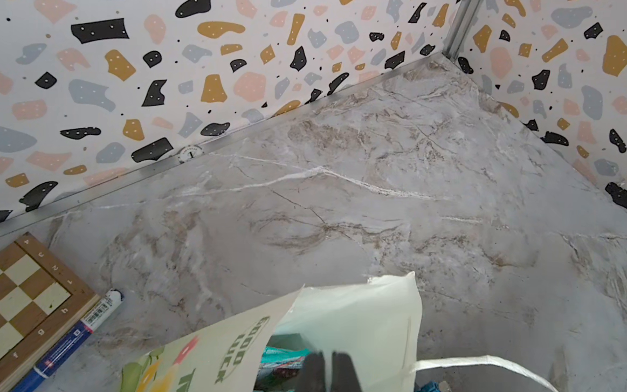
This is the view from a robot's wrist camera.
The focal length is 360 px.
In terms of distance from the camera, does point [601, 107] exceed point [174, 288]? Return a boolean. true
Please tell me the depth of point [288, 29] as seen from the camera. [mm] 544 millimeters
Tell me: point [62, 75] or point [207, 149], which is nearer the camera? point [62, 75]
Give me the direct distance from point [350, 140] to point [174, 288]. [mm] 340 millimeters
